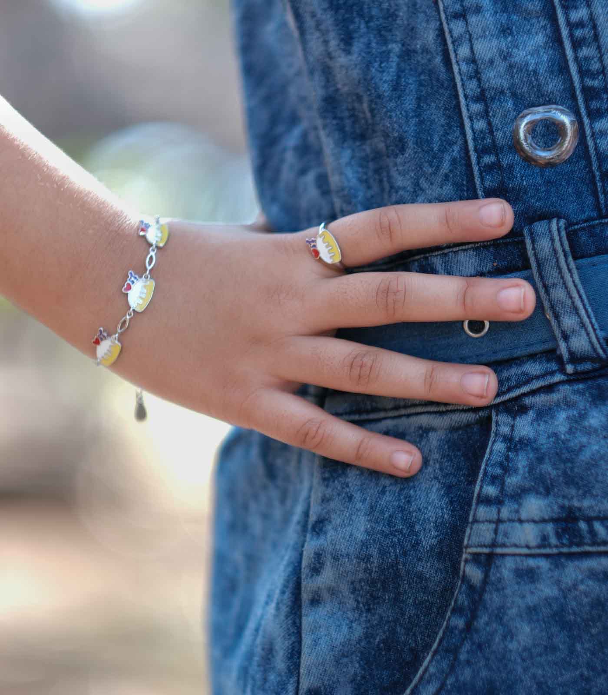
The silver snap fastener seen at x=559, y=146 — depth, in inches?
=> 11.8 in
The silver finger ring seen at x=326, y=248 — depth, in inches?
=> 13.2 in
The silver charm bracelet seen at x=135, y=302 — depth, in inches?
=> 13.3 in
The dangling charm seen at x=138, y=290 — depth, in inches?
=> 13.3 in
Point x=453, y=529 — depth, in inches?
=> 11.9 in
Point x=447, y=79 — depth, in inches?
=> 12.2 in
